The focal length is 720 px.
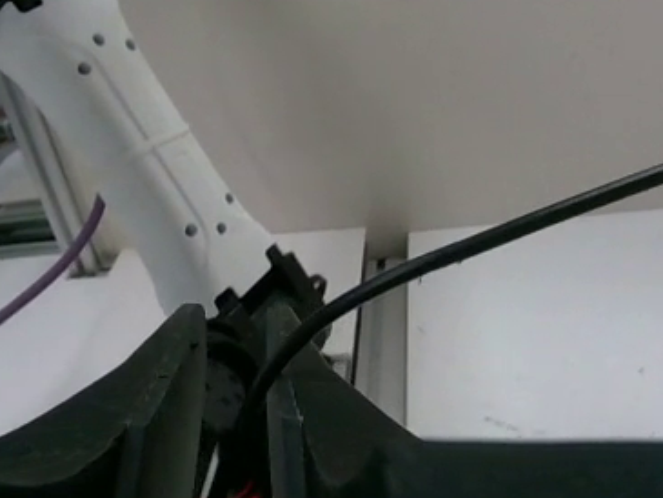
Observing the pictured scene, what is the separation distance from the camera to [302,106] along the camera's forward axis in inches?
25.92

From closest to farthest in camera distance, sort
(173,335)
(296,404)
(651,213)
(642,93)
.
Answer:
1. (296,404)
2. (173,335)
3. (642,93)
4. (651,213)

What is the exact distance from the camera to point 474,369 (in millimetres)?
543

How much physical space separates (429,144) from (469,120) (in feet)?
0.136

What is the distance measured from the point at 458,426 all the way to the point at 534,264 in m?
0.200

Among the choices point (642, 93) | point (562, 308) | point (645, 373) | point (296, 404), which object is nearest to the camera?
point (296, 404)

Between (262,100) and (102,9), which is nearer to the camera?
(102,9)

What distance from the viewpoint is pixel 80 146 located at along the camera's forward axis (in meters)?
0.373

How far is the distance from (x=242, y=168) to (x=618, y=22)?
0.354 m

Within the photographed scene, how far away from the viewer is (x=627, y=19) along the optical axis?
596mm

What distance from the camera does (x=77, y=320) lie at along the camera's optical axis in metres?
0.679

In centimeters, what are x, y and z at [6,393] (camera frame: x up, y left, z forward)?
(-12.6, 28.4, 60.0)

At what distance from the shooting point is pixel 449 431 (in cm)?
49.6

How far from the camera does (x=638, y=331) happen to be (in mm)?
552

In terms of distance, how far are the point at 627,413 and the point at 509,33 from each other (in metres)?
0.315

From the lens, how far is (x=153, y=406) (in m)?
0.089

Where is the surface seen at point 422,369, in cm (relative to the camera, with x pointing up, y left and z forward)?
(-9.1, -6.7, 55.2)

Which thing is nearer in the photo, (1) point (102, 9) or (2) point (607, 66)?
(1) point (102, 9)

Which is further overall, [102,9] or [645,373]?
[645,373]

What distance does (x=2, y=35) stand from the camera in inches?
13.38

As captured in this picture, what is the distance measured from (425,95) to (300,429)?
0.588 meters

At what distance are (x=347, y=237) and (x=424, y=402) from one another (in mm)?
234

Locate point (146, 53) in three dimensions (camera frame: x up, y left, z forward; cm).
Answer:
(18.1, 17.2, 64.3)
